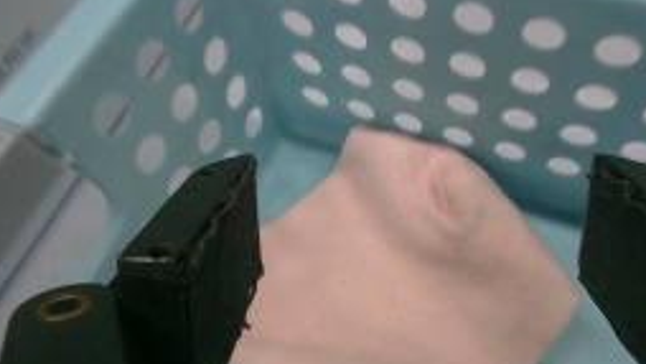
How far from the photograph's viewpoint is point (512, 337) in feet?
0.431

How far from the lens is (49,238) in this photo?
187mm

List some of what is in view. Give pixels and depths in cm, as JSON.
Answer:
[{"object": "pale pink folded cloth", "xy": [403, 296], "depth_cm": 14.2}]

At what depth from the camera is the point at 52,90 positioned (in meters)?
0.106

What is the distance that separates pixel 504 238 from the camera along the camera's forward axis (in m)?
0.134

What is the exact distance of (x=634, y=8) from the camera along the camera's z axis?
0.095 meters

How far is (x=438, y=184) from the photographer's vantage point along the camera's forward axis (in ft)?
0.481

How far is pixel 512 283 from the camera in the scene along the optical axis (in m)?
0.132

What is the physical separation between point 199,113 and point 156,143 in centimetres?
1.6

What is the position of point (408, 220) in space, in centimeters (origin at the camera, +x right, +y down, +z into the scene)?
(2.3, 1.0, 14.7)

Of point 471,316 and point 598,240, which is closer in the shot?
point 598,240

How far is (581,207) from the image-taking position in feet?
0.507

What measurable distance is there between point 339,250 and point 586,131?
72 mm

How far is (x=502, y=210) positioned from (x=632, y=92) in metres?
0.043

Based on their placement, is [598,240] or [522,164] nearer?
[598,240]

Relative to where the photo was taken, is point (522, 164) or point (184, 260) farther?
point (522, 164)

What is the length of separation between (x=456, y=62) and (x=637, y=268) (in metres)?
0.067

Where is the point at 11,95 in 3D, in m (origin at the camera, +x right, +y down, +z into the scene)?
(-0.057, -0.016, 0.106)
